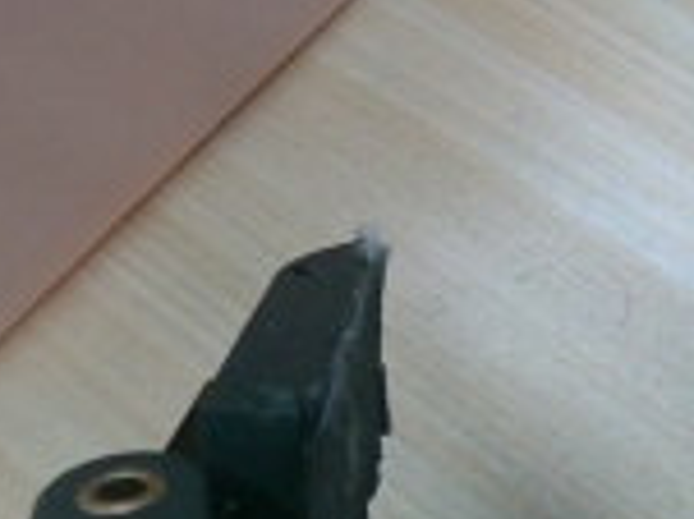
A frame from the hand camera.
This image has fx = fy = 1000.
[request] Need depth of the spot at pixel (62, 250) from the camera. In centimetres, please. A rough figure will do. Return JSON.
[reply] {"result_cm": 16}
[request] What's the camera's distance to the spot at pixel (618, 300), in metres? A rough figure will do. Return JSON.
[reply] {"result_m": 0.15}
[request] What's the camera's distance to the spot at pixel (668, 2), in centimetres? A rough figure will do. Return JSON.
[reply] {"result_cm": 17}
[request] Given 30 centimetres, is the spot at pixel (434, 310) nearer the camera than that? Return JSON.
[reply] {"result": true}
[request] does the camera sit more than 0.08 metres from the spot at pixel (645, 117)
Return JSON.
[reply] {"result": true}
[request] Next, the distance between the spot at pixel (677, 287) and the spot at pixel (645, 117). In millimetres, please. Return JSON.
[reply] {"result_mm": 32}
